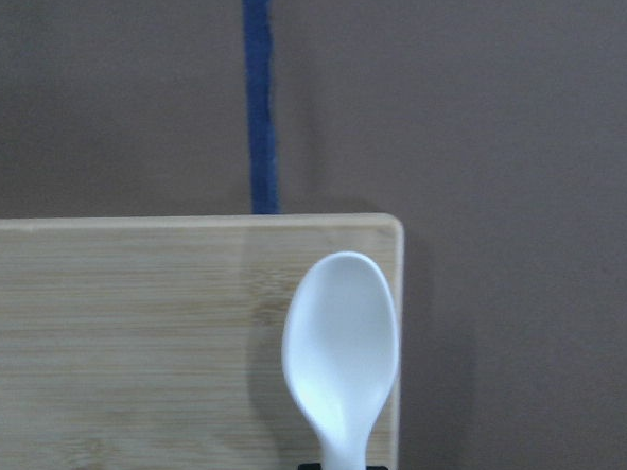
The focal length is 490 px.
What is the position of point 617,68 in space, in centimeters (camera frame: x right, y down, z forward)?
(10.3, -5.7, 16.7)

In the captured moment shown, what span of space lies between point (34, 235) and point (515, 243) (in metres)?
0.162

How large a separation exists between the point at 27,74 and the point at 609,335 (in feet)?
0.737

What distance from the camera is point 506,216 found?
6.83 inches

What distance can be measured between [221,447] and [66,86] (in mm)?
133

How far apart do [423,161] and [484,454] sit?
111 millimetres

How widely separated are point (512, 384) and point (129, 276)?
0.140m

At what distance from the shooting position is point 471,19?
0.165 metres

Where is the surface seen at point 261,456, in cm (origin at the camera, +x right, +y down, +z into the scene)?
(-1.7, 7.4, 16.6)

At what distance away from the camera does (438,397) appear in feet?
0.595

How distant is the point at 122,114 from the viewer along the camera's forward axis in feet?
0.553

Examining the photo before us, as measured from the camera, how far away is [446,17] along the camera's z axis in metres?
0.165

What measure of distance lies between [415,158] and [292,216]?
0.159 feet

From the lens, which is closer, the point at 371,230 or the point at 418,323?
the point at 371,230

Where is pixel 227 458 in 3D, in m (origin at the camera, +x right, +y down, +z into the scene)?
(-0.029, 0.075, 0.166)

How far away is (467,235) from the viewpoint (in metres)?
0.174

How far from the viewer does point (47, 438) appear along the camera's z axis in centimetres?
16.6

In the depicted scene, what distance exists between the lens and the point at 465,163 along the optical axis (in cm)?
17.1

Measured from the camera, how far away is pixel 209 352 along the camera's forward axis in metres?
0.162
